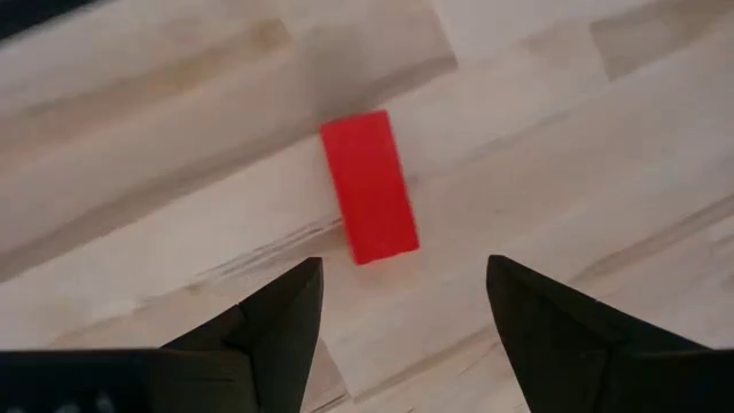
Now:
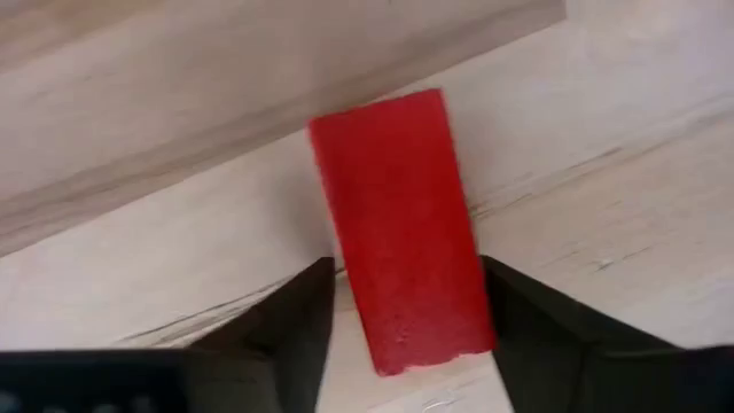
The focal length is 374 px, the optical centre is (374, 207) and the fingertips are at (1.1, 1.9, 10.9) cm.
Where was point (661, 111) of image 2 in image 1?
[520, 116]
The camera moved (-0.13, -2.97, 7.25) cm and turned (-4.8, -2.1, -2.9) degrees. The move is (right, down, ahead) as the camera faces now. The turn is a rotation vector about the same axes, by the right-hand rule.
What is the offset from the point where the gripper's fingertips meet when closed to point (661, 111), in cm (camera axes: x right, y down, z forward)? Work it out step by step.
Same point in image 1: (520, 116)
Lens distortion: small
With the camera's turn undone = (520, 116) rotated by (4.8, 2.1, 2.9) degrees = (545, 89)
Disparity in x = 545 - 661 = -116 px
Pixels from centre = 545 - 374 = 171 px
Depth = (focal length * move right - pixels from centre * move ahead) / disparity = (374 * (-0.13) - 171 * 7.25) / (-116) = (-48.62 - 1239.75) / (-116) = -1288.37 / (-116) = 11.1 cm
Right of the camera = (x - centre x) * depth / focal length = (661 - 374) * 11.1 / 374 = 8.5 cm
Down from the camera = (y - centre y) * depth / focal length = (111 - 207) * 11.1 / 374 = -2.8 cm
Offset = (right, down, depth) - fingertips = (8.5, -2.8, 11.1) - (1.1, 1.9, 10.9) = (7.4, -4.7, 0.2) cm
If I closed now, would that point be between the fingertips? no
